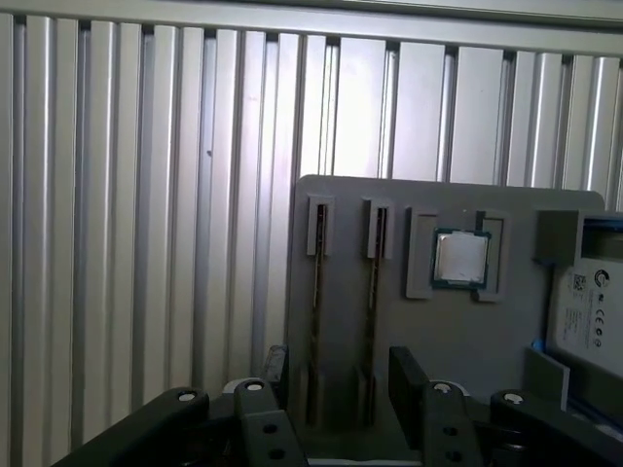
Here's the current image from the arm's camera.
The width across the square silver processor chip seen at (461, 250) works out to 3.2 cm.
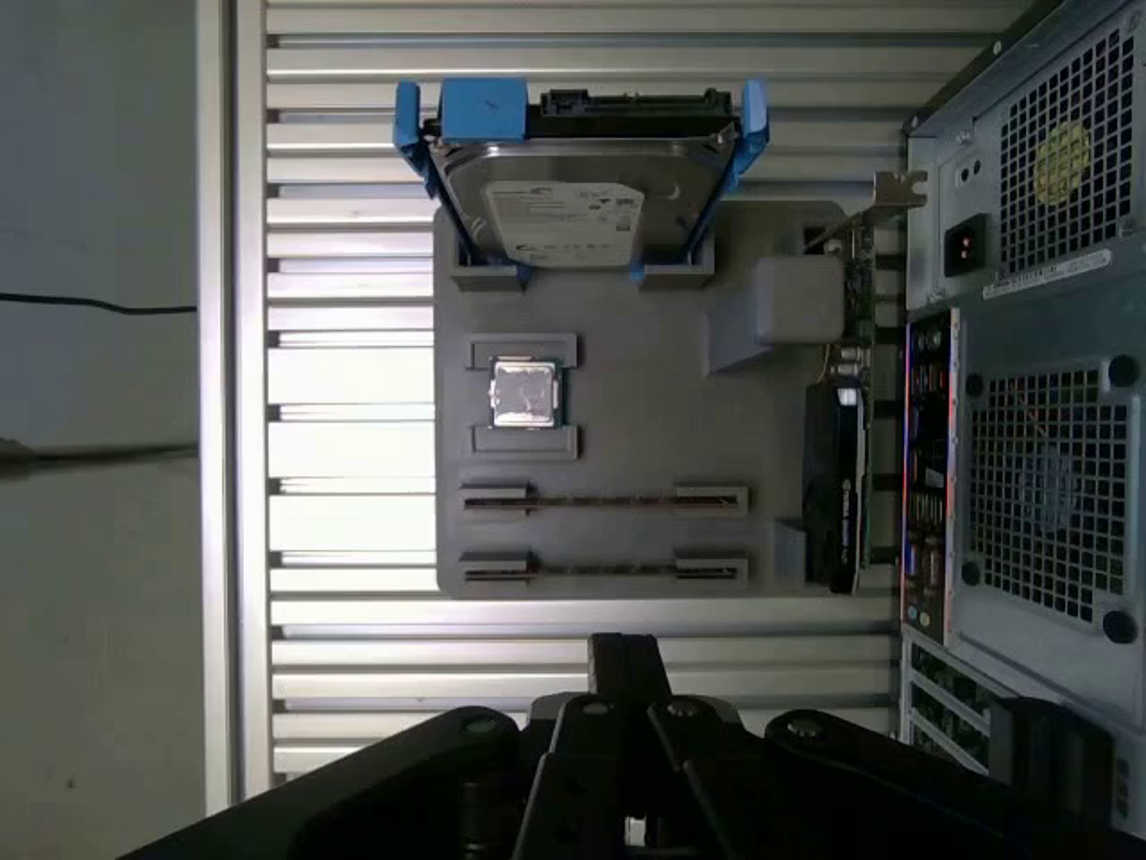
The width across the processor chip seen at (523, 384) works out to 3.5 cm.
